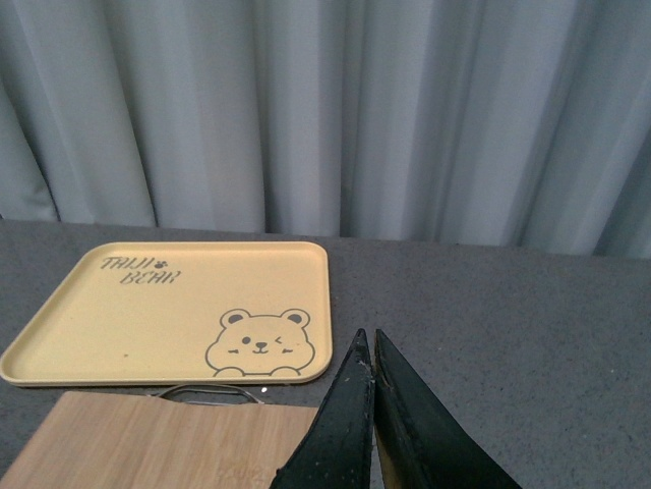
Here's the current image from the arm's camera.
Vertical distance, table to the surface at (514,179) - 9.8 centimeters
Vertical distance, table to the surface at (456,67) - 22.7 centimeters
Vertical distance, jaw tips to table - 23.1 centimeters
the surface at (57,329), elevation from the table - 0.0 centimeters
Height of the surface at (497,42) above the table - 25.8 centimeters
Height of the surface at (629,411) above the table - 0.0 centimeters
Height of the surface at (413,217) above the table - 2.9 centimeters
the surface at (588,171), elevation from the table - 11.0 centimeters
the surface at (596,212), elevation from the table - 5.7 centimeters
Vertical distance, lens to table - 30.4 centimeters
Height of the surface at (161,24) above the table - 27.1 centimeters
